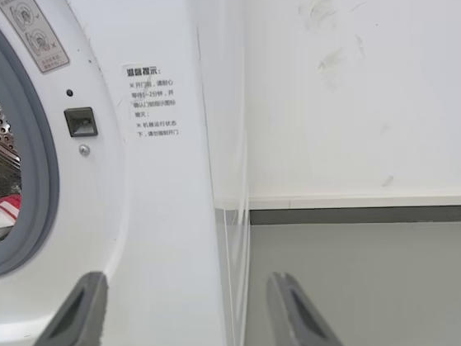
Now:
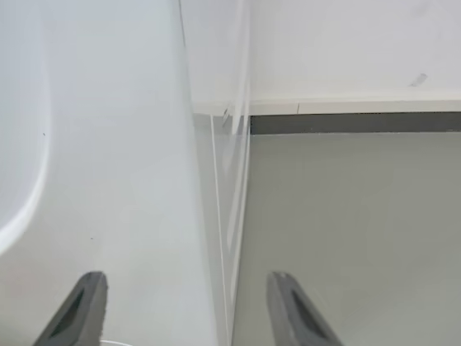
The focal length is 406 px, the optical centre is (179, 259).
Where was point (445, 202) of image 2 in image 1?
[419, 281]
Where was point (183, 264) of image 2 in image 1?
[207, 328]
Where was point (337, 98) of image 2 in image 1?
[323, 196]
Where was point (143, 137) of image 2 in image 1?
[186, 242]
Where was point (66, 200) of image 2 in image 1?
[127, 282]
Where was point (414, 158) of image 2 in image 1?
[391, 244]
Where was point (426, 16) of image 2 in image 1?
[389, 135]
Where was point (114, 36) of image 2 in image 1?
[173, 187]
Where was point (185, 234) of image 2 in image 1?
[209, 305]
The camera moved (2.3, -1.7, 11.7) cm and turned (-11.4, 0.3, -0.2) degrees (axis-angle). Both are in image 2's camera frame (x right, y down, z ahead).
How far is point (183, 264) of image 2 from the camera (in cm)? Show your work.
Match in image 1: (207, 328)
Lens distortion: small
With the camera's turn undone = (207, 328) rotated by (11.4, -0.3, 0.2) degrees = (204, 247)
Shift in x = 204 - 183 = 21 px
Pixels from centre = 204 - 179 = 25 px
Depth = (focal length × move right - pixels from centre × move ahead) / shift = (406 × 2.3 - 25 × 11.7) / 21 = (933.8 - 292.5) / 21 = 641.3 / 21 = 30.5 cm
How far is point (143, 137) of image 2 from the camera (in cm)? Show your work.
Match in image 1: (186, 242)
Lens distortion: small
With the camera's turn undone = (186, 242) rotated by (11.4, -0.3, 0.2) degrees = (184, 159)
Shift in x = 184 - 143 = 41 px
Pixels from centre = 184 - 179 = 5 px
Depth = (focal length × move right - pixels from centre × move ahead) / shift = (406 × 2.3 - 5 × 11.7) / 41 = (933.8 - 58.5) / 41 = 875.3 / 41 = 21.3 cm
